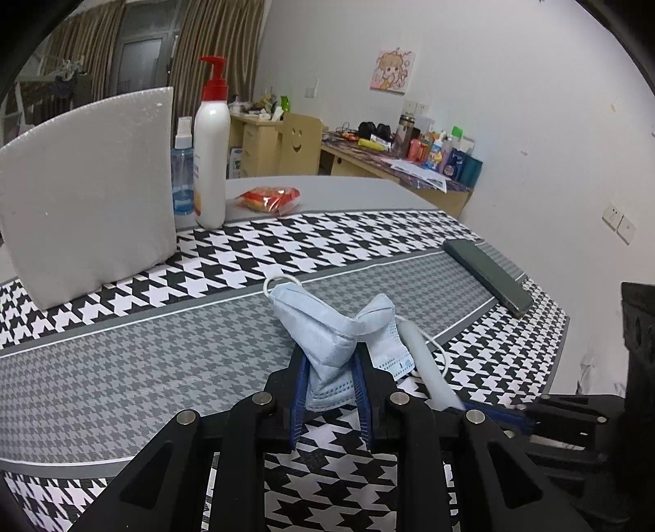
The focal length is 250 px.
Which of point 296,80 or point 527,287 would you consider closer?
point 527,287

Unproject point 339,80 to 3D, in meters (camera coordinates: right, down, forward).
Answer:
(0.074, -1.521, 1.419)

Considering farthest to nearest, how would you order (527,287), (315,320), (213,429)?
(527,287) → (315,320) → (213,429)

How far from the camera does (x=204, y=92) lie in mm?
179

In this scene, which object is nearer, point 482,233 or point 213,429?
point 213,429

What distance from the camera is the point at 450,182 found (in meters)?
0.87

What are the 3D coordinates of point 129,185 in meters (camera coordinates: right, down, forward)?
(-0.150, -0.075, 0.134)

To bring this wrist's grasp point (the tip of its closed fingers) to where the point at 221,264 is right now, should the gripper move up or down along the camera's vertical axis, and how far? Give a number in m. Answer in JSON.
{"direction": "up", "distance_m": 0.054}

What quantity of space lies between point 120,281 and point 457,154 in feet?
4.06

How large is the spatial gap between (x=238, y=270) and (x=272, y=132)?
1.64 m

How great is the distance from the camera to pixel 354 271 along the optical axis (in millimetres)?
258

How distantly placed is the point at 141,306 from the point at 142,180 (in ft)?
0.33

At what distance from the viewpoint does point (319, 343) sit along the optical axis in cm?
10.3

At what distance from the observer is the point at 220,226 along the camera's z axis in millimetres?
273

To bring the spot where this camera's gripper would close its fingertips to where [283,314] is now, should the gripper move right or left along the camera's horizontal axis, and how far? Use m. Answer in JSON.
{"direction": "left", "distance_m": 0.023}

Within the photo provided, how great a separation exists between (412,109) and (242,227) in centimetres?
132.7

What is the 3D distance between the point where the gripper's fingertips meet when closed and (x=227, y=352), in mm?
74

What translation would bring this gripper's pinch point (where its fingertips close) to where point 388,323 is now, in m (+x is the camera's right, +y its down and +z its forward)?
(0.038, -0.009, 0.029)

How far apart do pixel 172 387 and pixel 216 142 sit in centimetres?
22.1

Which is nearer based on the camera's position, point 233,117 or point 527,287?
point 527,287

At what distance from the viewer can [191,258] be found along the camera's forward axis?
0.727ft

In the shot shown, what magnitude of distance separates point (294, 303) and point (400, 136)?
1221mm

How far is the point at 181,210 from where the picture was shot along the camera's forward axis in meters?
0.28

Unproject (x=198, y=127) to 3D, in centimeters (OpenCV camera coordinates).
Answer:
(-13.1, -15.7, 19.1)

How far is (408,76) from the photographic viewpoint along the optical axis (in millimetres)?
1006

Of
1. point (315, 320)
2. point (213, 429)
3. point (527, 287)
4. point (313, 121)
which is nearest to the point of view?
point (213, 429)

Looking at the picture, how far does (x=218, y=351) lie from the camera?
156 millimetres
